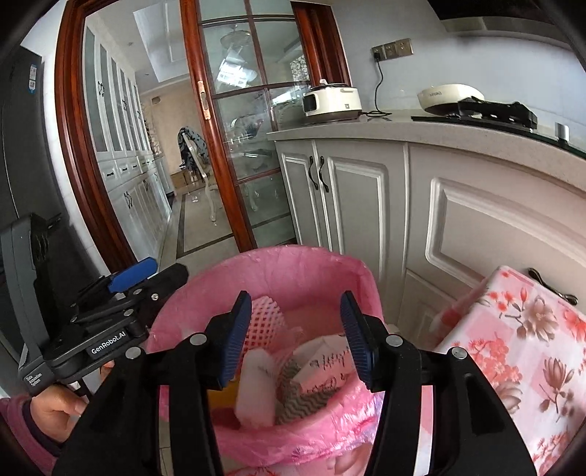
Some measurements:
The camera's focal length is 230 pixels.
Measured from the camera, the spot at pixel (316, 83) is 110.0 cm away.
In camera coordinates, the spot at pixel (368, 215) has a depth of 62.4 cm.
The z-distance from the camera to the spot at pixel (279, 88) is 108.2 cm.
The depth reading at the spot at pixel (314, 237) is 105.4 cm.
